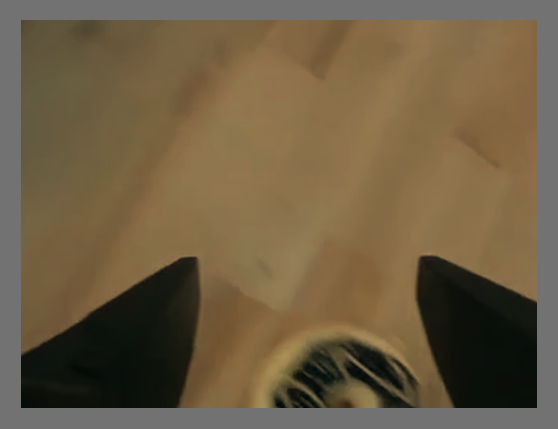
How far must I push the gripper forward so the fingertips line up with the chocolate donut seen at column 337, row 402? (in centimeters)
8.0 cm

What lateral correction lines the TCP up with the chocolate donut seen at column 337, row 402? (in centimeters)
2.2 cm to the right

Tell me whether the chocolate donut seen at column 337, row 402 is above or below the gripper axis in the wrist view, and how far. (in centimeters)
11.4 cm down

